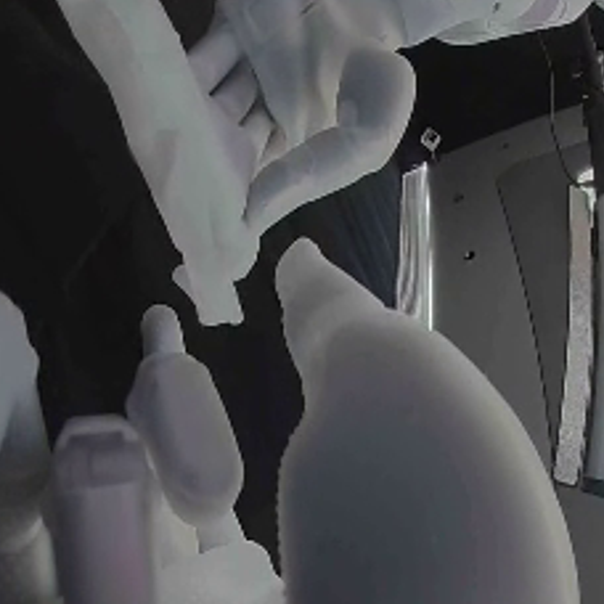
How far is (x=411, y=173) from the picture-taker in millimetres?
2935

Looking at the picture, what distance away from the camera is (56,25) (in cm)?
60.0

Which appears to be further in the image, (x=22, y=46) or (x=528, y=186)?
(x=528, y=186)

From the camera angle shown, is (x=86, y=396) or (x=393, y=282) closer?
(x=86, y=396)

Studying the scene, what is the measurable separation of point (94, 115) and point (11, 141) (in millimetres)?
193

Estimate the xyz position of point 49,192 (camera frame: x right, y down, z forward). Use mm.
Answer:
(-459, -184, 553)

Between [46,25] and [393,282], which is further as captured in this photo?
[393,282]

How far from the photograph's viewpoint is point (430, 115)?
276.6 centimetres

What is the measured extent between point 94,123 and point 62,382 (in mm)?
445

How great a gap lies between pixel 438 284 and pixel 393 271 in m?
0.298

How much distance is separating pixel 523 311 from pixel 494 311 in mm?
157

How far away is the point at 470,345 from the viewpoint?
68.35 inches

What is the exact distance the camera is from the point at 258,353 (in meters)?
0.901

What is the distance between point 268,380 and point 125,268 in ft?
1.411

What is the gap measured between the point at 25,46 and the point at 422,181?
275.4cm

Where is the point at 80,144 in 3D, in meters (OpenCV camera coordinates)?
(-0.436, -0.276, 0.621)

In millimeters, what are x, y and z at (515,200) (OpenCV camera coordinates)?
(1403, -579, 2148)

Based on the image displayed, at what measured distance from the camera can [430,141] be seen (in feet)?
9.430

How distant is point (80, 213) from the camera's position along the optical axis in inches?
23.68

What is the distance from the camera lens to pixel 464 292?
77.51 inches

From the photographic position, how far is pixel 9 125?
1.628 ft
